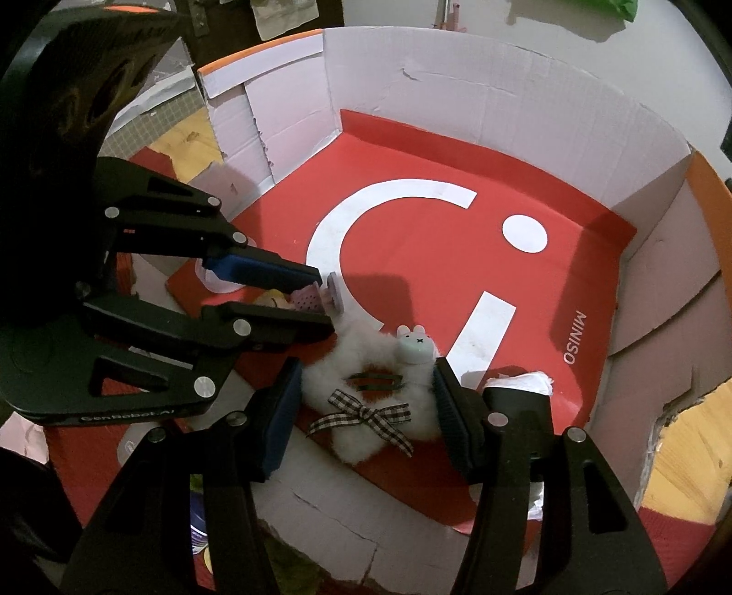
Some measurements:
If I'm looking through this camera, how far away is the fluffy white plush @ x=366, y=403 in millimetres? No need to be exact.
105
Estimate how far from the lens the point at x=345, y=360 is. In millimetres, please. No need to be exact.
116
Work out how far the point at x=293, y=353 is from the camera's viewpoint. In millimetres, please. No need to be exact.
126
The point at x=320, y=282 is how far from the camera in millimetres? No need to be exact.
144
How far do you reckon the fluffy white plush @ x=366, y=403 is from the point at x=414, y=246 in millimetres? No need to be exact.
90
